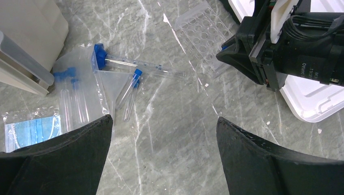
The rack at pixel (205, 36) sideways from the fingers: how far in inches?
3 in right.

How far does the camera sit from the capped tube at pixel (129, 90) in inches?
13 in.

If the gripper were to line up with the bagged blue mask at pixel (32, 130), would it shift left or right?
Left.

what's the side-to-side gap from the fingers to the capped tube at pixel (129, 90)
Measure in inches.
3 in left.

